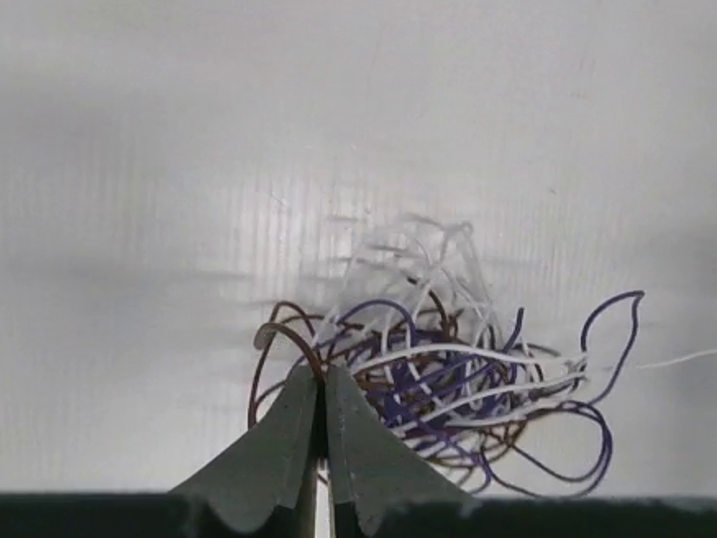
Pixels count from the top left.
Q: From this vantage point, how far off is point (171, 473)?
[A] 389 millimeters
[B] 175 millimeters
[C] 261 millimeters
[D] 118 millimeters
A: C
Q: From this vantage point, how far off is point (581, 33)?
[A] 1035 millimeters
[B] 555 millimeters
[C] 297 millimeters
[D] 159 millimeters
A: C
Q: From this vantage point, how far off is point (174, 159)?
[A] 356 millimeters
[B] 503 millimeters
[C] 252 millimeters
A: C
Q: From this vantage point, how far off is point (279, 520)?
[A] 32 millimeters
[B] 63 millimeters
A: B
